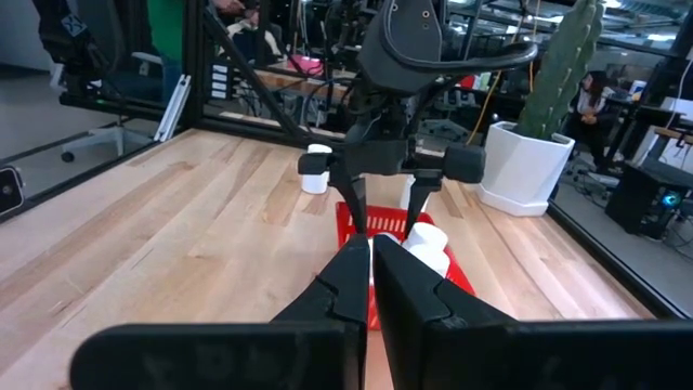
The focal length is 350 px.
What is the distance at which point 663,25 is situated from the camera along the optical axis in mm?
3668

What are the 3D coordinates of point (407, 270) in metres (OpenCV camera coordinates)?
(0.014, 0.017, 0.079)

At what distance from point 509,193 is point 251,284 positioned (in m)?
0.470

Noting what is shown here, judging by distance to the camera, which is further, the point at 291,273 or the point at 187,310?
the point at 291,273

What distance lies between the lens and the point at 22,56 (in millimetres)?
3879

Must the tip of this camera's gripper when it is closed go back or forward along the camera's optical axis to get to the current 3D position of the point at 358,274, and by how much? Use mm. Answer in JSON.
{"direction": "back", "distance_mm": 32}

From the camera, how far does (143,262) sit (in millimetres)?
342

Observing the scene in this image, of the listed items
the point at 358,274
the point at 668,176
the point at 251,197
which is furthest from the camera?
the point at 668,176

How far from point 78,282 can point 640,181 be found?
3.668 m

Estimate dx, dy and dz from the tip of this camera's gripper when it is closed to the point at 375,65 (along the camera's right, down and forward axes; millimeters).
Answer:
(11, -111, 148)

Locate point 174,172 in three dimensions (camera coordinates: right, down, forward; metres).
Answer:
(-0.259, -0.031, 0.536)

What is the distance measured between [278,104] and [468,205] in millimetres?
427

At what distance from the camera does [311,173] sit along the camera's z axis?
361mm

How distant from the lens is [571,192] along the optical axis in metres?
3.529

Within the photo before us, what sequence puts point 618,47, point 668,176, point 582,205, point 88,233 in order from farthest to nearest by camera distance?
point 618,47
point 582,205
point 668,176
point 88,233

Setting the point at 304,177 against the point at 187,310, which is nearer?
the point at 187,310

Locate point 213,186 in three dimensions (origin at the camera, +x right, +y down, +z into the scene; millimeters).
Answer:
(-191, -9, 514)

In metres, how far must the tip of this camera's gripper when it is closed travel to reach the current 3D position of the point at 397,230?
0.303

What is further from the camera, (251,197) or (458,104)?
(458,104)

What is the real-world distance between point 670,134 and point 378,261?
4144 millimetres

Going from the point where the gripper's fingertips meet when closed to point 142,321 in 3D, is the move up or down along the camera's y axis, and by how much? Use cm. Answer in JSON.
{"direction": "down", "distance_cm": 8.4}

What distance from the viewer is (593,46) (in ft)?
1.778

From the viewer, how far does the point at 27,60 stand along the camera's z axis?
12.822ft

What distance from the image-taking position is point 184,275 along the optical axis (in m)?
0.335

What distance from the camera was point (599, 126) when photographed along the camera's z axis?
3568 mm

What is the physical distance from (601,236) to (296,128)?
2.884m

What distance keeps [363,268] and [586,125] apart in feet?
14.411
